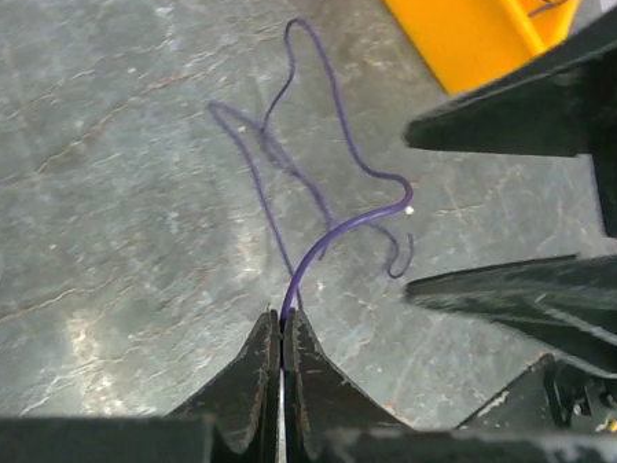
Relative to the camera, the point at (125, 204) sits at a depth of 9 inches.
Comparing how far the point at (399, 13) and the point at (58, 386) are from the camera, the nearer is the point at (58, 386).
Looking through the camera, the point at (374, 360) is about 13 inches away.
The camera sees the point at (342, 390) at a depth of 4 inches.
